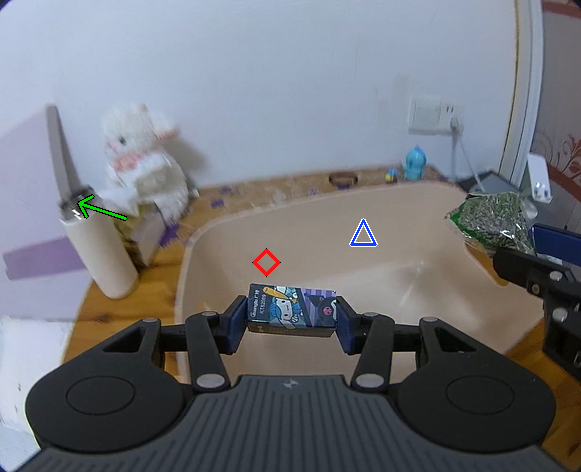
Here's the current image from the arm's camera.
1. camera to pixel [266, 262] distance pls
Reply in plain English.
Roughly 0.282 m.
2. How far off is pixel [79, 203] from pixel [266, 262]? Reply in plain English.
It comes to 0.236 m.
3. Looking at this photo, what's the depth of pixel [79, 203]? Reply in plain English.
It's about 0.247 m away.
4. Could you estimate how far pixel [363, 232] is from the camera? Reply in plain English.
Approximately 0.294 m.
